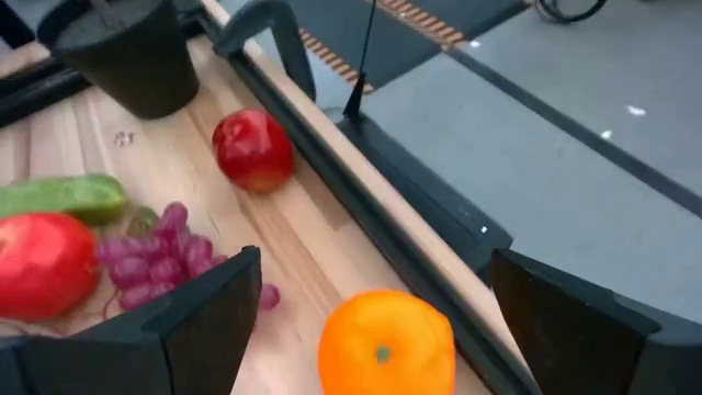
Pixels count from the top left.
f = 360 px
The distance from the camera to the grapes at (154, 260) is 22.7 cm.
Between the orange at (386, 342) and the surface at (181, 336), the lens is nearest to the surface at (181, 336).
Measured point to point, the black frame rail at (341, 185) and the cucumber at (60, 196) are 22.4 cm apart.
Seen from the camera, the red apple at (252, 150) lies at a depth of 26.7 cm.
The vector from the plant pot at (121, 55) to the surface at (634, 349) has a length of 37.4 cm.
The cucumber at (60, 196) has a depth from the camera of 27.9 cm.
